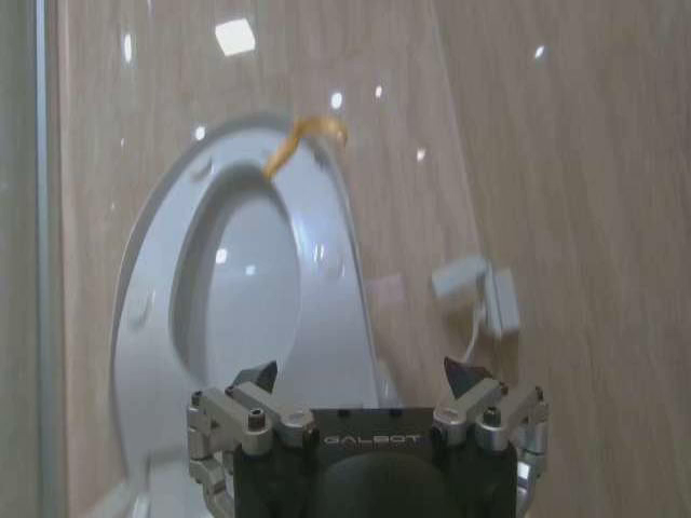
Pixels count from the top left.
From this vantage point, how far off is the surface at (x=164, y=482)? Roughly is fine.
The camera is 47 cm from the surface at (x=164, y=482).
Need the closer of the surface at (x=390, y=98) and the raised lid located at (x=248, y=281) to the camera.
The raised lid located at (x=248, y=281) is nearer the lens.
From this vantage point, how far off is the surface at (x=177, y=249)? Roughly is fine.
Maybe 53 cm.
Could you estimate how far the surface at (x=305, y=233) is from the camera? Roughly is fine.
I'd say 52 cm.
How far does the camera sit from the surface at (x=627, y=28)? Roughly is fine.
Estimated at 35 cm.
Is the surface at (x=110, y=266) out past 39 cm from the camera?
yes
